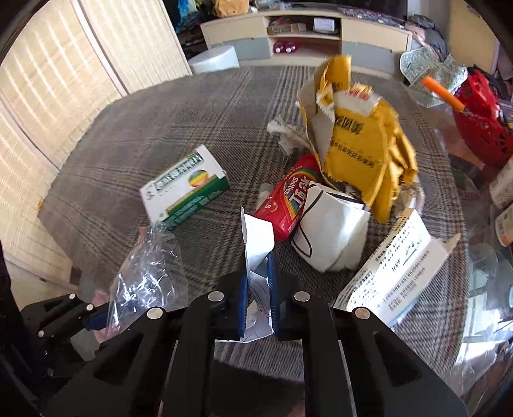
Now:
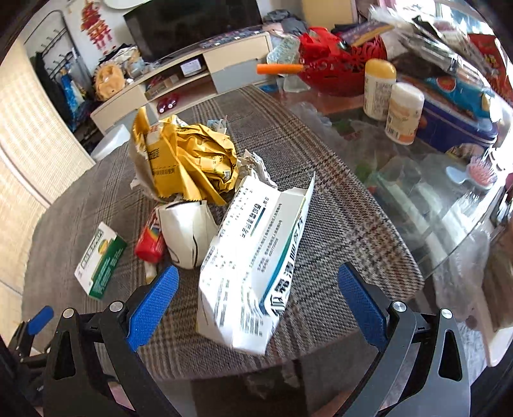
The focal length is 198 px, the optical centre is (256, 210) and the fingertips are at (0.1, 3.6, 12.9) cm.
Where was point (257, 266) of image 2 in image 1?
[389, 303]
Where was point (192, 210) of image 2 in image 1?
[359, 215]
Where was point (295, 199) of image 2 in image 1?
[440, 253]
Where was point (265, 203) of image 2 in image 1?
[418, 244]
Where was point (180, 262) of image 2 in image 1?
[311, 258]
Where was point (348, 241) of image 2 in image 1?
[440, 309]
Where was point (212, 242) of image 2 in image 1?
[369, 265]
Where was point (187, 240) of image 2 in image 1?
[338, 244]
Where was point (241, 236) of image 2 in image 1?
[392, 270]
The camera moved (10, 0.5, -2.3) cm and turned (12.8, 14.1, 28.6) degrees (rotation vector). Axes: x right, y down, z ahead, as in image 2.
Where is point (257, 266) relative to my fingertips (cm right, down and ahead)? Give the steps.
Same point in image 1: (389, 303)
Lens distortion: too large to triangulate
Depth: about 14.0 cm
Right of the camera = (x - centre x) * depth / focal length = (257 - 256) * 14.0 / 198 = 0.1 cm
Down from the camera = (y - centre y) * depth / focal length = (266 - 210) * 14.0 / 198 = 4.0 cm
Offset = (right, down, depth) - fingertips = (0.1, 4.0, 14.0) - (0.1, 3.6, 12.9) = (0.0, 0.4, 1.1) cm
Between the fingers? maybe
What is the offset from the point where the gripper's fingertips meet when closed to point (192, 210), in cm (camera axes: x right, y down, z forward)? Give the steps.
Same point in image 1: (359, 215)
Lens distortion: too large to triangulate
Depth: about 17.0 cm
Right of the camera: about -5.7 cm
Down from the camera: about 0.0 cm
Offset = (right, down, depth) - fingertips = (-5.7, 0.0, 17.0) - (0.1, 3.6, 12.9) = (-5.8, -3.6, 4.1) cm
Between the fingers? no
